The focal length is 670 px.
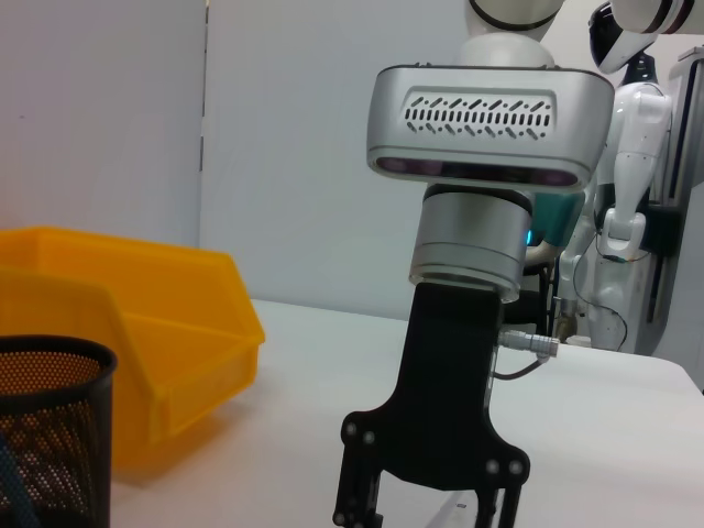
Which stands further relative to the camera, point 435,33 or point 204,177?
point 204,177

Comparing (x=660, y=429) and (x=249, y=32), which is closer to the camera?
(x=660, y=429)

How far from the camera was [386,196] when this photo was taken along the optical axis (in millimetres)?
803

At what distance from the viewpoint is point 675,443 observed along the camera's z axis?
53.3 centimetres

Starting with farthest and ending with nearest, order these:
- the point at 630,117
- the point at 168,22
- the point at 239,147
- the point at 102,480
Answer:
the point at 630,117 > the point at 239,147 > the point at 168,22 > the point at 102,480

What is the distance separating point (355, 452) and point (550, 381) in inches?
15.96

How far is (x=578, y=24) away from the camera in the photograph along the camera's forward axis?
231.6cm

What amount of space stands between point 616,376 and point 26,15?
62.6cm

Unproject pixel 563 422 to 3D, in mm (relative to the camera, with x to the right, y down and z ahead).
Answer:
(180, 128, 553)

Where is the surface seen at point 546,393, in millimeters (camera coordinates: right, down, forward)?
(185, 116, 617)

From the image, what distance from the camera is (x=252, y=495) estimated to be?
40.3 centimetres

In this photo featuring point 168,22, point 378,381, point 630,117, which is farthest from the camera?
point 630,117

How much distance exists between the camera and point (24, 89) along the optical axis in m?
0.541

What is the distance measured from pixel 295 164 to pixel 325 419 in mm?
392

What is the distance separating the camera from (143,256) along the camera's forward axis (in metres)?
0.523

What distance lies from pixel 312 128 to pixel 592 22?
1.370 m

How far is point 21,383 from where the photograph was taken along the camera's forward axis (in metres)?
0.334

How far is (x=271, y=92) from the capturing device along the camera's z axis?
0.810m

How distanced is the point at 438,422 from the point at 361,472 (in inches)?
1.64

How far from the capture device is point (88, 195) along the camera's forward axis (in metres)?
0.637

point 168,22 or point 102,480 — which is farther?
point 168,22

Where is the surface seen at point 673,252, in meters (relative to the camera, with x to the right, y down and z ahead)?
(0.894, -0.039, 1.837)

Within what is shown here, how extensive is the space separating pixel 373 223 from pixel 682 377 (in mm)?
374
